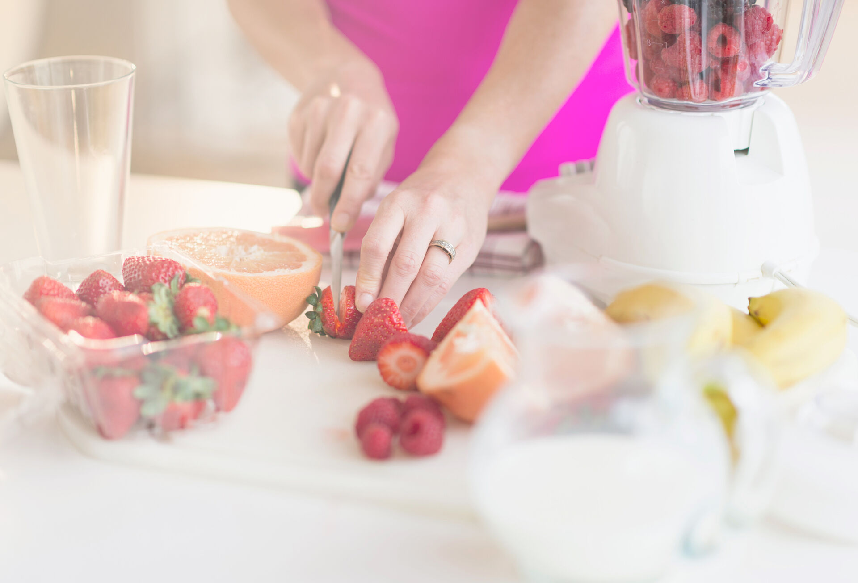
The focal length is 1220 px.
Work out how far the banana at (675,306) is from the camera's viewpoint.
~0.71 m
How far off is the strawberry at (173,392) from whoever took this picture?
~0.71 m
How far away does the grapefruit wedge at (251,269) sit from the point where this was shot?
~0.90 m
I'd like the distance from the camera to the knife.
~0.96 m
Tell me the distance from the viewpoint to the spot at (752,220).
~0.88 m
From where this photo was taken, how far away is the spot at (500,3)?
~1.15 m
